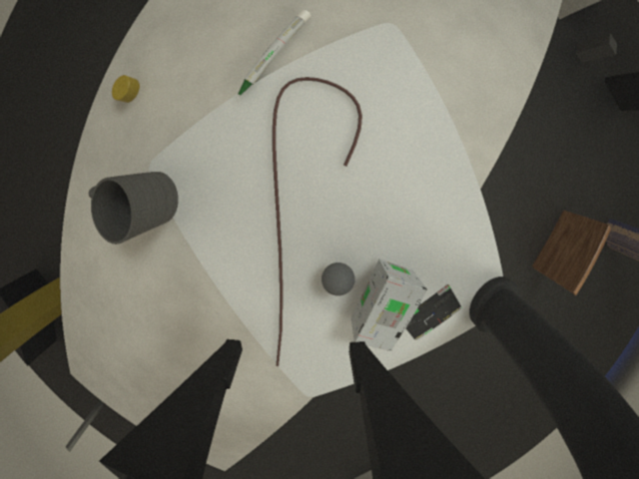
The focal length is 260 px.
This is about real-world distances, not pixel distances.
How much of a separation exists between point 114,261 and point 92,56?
5.367 ft

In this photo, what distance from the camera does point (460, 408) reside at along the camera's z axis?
1.491 m

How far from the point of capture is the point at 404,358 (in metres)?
0.362

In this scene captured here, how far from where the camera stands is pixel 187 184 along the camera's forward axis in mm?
294

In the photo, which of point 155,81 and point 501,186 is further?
point 501,186

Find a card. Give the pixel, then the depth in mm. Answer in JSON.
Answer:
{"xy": [433, 312], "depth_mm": 336}

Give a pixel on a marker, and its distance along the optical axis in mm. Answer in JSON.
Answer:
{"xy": [274, 50], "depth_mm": 236}

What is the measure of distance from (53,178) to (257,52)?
193.1 cm

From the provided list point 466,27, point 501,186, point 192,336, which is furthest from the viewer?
point 501,186

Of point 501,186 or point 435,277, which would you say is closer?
point 435,277

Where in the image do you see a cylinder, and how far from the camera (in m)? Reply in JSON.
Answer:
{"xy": [125, 89], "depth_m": 0.234}

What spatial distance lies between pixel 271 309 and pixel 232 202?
152mm

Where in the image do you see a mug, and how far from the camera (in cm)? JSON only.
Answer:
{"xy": [145, 201], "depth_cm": 23.0}

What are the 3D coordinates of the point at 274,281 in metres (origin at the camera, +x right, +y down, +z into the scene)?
(-0.059, 0.055, 0.328)

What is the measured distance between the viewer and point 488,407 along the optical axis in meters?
1.511

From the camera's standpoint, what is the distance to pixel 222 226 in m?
0.309

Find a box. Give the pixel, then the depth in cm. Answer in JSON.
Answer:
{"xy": [386, 305], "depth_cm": 27.2}

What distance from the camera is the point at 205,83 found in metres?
0.259

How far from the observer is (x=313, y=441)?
1603 millimetres

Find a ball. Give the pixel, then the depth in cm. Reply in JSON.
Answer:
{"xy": [337, 278], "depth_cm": 28.3}

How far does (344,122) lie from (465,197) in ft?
0.578

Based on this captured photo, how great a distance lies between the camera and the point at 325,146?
0.279 meters

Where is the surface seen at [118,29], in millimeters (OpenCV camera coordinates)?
(-1165, -1217, 810)
